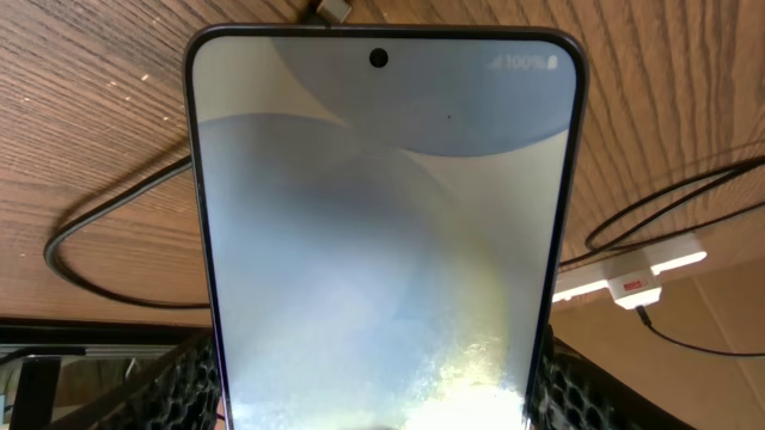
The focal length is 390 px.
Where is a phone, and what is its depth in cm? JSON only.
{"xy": [386, 135], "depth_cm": 6.9}
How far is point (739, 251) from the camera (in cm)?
60.2
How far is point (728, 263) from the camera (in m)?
0.690
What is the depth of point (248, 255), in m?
0.078
